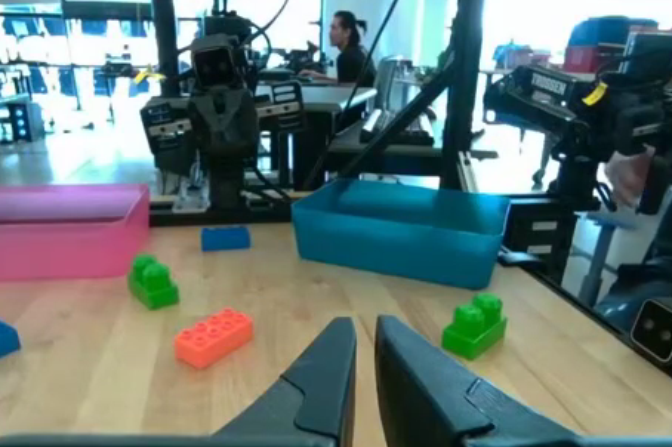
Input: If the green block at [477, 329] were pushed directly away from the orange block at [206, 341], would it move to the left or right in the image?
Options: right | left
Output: right
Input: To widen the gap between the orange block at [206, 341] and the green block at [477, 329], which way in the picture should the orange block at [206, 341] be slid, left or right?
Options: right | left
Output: left
